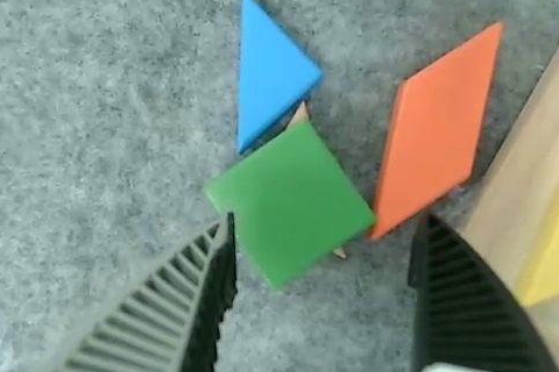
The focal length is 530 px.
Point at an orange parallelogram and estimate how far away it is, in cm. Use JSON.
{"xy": [439, 127], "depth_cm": 14.2}
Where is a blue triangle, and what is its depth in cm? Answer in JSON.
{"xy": [270, 70], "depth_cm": 13.9}
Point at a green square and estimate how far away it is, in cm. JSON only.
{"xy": [289, 202], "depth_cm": 13.3}
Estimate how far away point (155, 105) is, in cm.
14.6
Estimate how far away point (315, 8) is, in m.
0.148
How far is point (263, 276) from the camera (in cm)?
14.8
